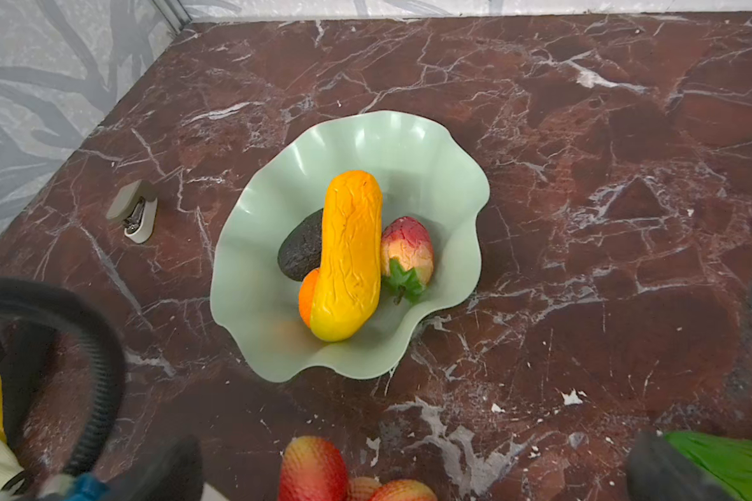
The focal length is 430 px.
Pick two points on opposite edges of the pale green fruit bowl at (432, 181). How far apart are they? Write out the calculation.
True span ≈ 21.7 cm
Opposite edges: (241, 351), (455, 143)
Apparent span = √((455 − 241)² + (351 − 143)²) = 298 px
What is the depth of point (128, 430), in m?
0.358
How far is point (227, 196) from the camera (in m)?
0.485
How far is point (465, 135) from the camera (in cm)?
43.8
